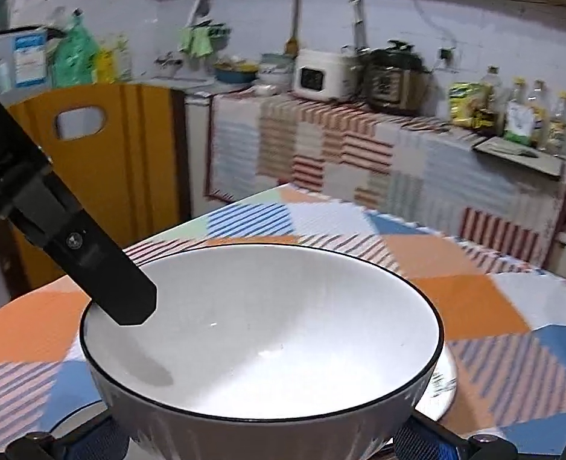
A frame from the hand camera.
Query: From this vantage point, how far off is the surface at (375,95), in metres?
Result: 1.628 m
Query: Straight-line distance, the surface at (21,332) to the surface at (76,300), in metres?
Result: 0.075 m
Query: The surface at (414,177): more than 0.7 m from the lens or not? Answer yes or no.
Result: Yes
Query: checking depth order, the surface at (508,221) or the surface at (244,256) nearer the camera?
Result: The surface at (244,256)
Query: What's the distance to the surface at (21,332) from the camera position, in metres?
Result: 0.396 m
